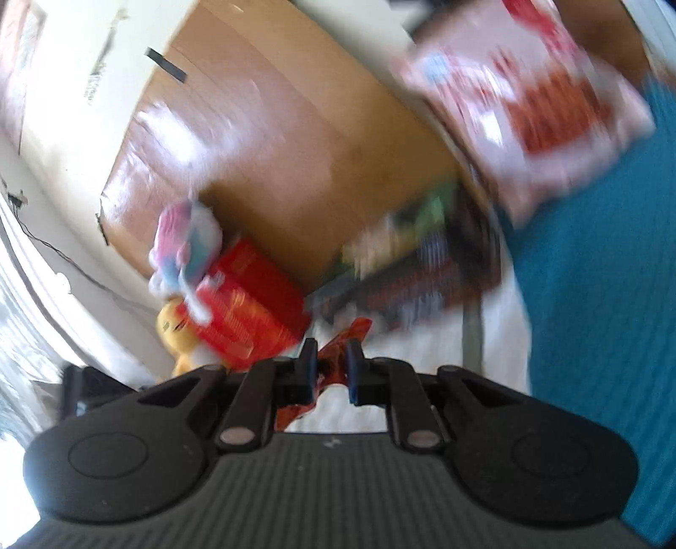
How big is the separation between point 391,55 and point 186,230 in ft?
1.33

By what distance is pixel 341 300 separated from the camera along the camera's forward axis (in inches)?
13.15

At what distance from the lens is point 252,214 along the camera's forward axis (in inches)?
21.23

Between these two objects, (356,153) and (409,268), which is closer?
(409,268)

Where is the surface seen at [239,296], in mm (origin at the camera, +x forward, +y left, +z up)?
(510, 150, -43)

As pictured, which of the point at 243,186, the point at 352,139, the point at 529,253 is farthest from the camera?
the point at 243,186

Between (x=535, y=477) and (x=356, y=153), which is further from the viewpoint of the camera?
(x=356, y=153)

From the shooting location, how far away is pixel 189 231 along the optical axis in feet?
1.56

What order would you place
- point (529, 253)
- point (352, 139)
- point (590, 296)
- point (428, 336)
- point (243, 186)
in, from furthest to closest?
point (243, 186) > point (352, 139) > point (428, 336) > point (529, 253) > point (590, 296)

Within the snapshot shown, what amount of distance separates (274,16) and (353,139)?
22.0cm

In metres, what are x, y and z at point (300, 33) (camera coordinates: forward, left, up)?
(0.333, 0.039, 0.318)

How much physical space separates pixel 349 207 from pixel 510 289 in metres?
0.30

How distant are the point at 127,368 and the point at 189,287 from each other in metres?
0.65

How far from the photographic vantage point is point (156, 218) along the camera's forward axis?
24.33 inches

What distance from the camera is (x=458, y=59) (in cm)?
26.1

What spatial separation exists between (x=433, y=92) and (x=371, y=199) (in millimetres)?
195

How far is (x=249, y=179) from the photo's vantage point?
0.50 meters

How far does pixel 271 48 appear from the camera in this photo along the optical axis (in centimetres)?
35.5

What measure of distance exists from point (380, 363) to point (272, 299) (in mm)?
451

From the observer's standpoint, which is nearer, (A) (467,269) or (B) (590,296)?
(B) (590,296)

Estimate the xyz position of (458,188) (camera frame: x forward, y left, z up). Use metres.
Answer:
(0.281, -0.125, 0.080)

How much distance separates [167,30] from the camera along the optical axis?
1.190ft

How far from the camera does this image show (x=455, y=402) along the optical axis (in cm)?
7.0
